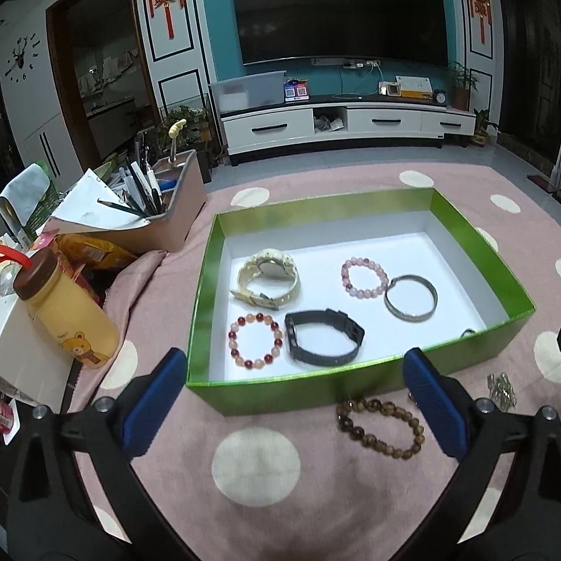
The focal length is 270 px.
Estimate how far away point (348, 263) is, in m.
0.31
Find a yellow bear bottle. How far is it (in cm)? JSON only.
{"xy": [77, 322], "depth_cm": 20.5}
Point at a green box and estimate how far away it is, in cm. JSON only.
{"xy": [278, 394], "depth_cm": 16.8}
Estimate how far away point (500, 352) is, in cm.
19.9
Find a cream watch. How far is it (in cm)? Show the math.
Pixel: (271, 263)
Endpoints: (257, 307), (282, 252)
Apparent size = √((282 - 257)² + (307 - 252)²) = 60 px
True size ≈ 6.3 cm
Distance from the camera = focal length · true size / apparent size = 270 · 6.3 / 60 = 28.4 cm
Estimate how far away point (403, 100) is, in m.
1.55
